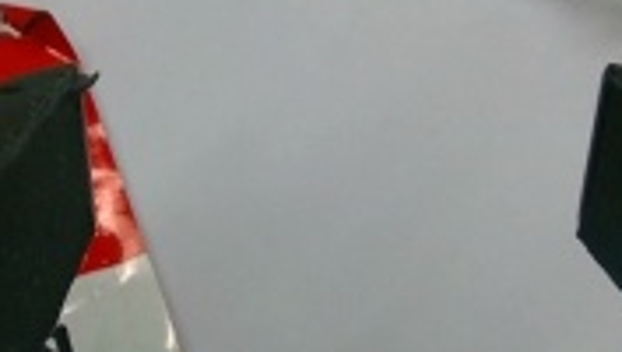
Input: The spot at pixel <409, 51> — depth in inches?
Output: 9.8 inches
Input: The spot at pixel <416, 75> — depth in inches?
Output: 9.6 inches
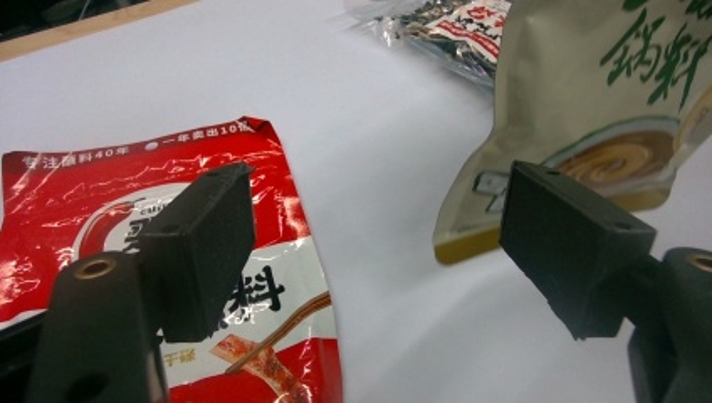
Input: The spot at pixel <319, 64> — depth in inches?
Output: 11.9 inches
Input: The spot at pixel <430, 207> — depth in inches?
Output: 8.6 inches
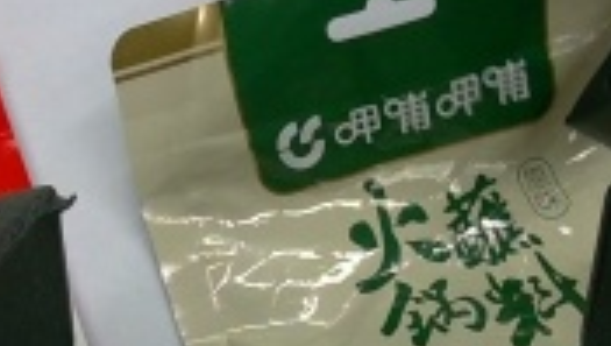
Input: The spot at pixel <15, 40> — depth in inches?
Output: 8.7 inches
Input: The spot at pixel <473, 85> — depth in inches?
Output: 7.7 inches
